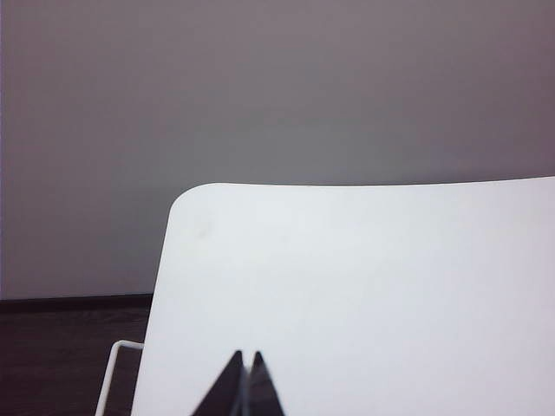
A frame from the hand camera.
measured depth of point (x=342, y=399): 27.8 cm.
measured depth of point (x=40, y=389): 100.4 cm.
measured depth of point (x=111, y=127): 77.9 cm.
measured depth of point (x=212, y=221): 41.7 cm.
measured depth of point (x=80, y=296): 112.8 cm.
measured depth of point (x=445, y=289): 34.9 cm.
